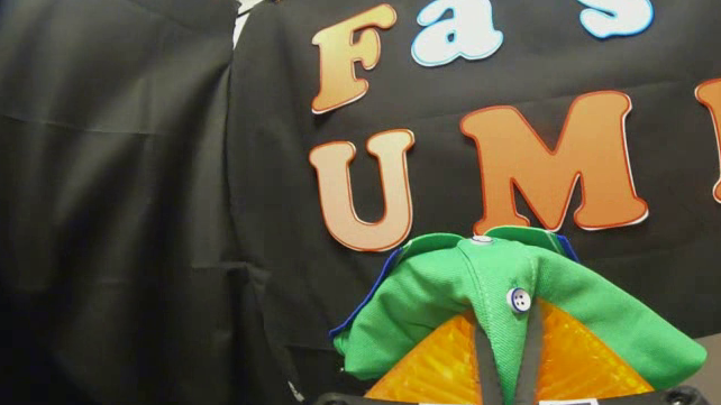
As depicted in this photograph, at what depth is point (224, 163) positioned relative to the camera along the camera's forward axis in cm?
111.6

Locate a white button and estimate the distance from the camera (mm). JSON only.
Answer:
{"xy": [520, 300], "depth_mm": 121}

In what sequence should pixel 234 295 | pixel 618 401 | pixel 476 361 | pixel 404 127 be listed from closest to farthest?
pixel 618 401 < pixel 476 361 < pixel 404 127 < pixel 234 295

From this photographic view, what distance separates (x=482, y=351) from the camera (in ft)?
0.34

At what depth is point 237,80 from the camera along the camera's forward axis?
118.8 centimetres

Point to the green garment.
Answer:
[464,292]

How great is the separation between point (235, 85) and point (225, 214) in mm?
491

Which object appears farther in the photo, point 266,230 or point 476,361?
point 266,230

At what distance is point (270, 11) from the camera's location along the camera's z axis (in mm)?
1259

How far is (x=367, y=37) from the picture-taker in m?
1.01

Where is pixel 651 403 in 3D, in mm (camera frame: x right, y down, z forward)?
(57, 58, 53)

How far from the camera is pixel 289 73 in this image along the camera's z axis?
116.7 cm

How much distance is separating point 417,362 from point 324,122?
101.1 cm

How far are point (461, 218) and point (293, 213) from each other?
0.54 metres

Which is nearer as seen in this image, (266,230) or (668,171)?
(668,171)

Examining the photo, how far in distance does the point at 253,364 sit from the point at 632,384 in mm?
1181

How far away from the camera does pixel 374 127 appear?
951 millimetres

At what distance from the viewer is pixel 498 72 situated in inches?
30.29

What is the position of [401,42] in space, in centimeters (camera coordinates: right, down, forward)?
(8.6, -50.8, 94.0)
